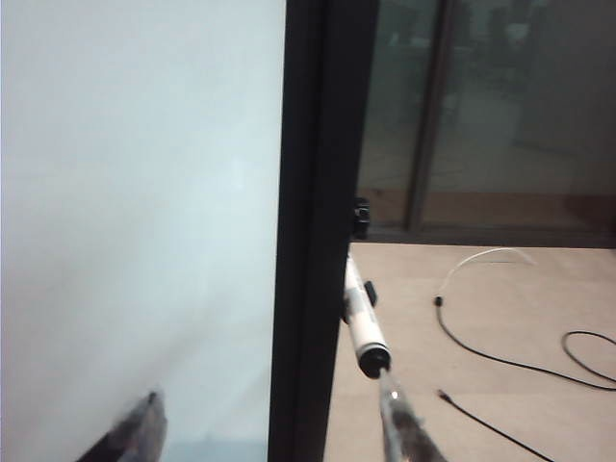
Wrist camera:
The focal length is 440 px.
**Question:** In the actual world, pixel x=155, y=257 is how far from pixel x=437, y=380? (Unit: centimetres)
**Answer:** around 129 cm

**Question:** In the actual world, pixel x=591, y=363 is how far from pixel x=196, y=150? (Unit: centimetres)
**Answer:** around 169 cm

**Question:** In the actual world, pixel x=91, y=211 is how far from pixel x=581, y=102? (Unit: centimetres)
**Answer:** around 217 cm

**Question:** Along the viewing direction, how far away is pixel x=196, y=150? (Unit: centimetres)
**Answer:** around 21 cm

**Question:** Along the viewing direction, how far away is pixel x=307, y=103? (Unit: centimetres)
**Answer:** around 19 cm

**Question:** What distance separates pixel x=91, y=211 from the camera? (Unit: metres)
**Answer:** around 0.21 m

